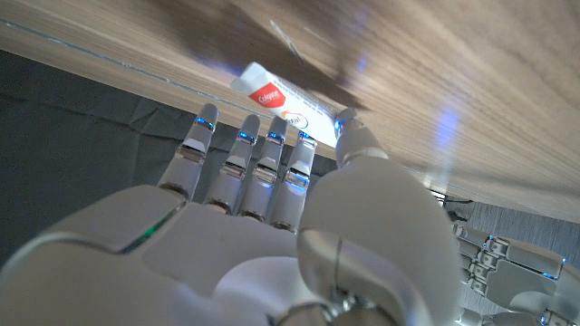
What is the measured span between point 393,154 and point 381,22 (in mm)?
277

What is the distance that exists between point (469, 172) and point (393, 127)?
20.4 centimetres

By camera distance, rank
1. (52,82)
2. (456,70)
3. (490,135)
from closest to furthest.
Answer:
(456,70)
(490,135)
(52,82)

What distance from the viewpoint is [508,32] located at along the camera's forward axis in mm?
71

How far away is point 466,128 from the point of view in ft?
0.511

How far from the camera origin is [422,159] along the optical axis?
304 mm

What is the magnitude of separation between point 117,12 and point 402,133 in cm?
25.0

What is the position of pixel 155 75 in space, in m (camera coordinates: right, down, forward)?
(-0.166, -0.109, 0.256)

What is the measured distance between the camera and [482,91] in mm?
107

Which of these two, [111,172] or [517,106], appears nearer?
[517,106]

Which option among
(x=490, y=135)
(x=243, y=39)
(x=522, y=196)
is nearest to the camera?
(x=243, y=39)

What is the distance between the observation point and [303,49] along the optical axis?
114 millimetres

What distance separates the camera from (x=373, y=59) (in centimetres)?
10.5

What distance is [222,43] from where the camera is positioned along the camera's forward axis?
132mm

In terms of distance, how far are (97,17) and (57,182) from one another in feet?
2.001

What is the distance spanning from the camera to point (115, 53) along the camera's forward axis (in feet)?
0.700

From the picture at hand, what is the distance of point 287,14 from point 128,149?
0.636m

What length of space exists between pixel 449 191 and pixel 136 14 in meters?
0.832

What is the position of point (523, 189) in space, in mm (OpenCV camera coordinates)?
(371, 32, 315)

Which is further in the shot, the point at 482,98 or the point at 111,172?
the point at 111,172

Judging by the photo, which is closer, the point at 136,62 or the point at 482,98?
the point at 482,98

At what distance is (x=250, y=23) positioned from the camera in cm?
10.5

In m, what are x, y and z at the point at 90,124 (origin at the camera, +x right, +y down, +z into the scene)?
(-0.504, -0.103, 0.517)
